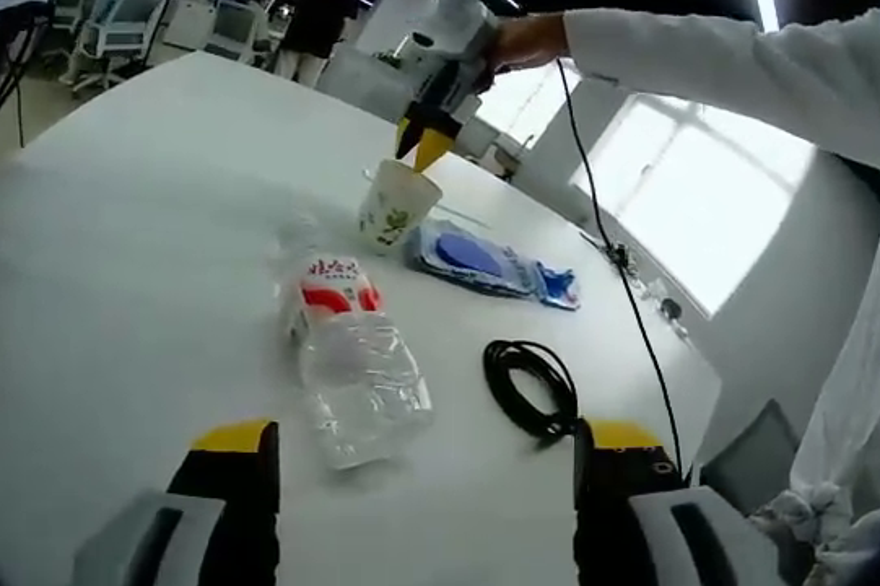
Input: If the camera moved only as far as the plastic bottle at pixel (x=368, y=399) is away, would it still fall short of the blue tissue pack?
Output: yes
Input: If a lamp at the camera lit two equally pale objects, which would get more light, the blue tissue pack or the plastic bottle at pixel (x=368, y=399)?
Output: the plastic bottle
